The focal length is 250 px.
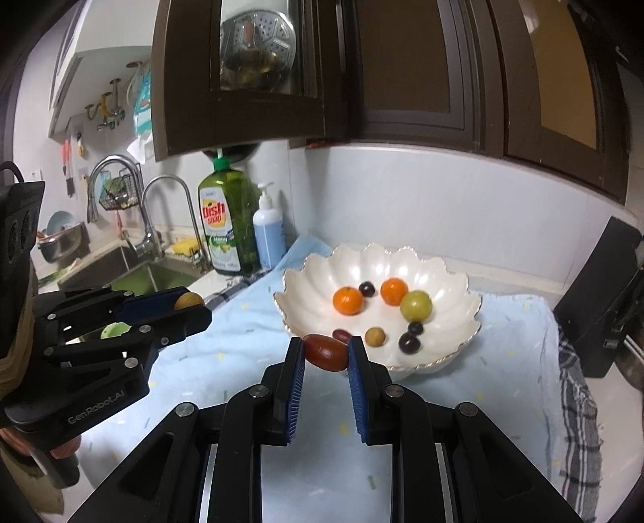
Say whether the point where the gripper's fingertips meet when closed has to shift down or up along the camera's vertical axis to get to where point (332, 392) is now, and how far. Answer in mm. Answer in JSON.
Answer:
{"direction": "down", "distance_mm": 96}

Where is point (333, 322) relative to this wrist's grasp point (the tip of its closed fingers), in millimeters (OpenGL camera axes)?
(11, -31, -232)

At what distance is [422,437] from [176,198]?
0.82 m

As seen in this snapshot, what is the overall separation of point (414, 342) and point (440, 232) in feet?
0.72

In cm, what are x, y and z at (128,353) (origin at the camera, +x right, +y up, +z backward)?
(-9.4, -3.7, -8.7)

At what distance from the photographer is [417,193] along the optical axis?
387 mm

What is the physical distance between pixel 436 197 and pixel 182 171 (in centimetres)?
65.4

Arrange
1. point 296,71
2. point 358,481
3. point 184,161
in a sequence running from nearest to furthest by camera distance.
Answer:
point 358,481 → point 296,71 → point 184,161

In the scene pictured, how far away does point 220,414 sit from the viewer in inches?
2.58

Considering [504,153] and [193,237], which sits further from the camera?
[193,237]

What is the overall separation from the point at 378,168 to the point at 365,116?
0.20 meters

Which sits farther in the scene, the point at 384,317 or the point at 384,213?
the point at 384,213

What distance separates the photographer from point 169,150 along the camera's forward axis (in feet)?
0.65

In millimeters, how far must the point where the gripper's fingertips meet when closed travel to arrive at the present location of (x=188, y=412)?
82

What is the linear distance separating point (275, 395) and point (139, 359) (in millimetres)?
72

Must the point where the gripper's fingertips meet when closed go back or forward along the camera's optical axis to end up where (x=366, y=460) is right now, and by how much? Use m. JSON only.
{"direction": "forward", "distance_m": 0.057}

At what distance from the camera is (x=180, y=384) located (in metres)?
0.26

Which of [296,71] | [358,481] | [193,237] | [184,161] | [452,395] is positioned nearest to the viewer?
[358,481]

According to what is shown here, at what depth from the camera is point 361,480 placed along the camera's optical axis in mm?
168

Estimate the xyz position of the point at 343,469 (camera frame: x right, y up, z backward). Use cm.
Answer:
(1.7, -18.0, -18.0)

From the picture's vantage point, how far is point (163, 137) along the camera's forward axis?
0.627 feet

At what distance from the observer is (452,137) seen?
416mm

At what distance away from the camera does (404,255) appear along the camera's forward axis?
429mm

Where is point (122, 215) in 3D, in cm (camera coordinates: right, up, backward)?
(-100.5, 30.5, -89.3)

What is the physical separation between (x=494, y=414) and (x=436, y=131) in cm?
52.6

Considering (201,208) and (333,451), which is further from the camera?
(201,208)

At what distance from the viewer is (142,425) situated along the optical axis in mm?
197
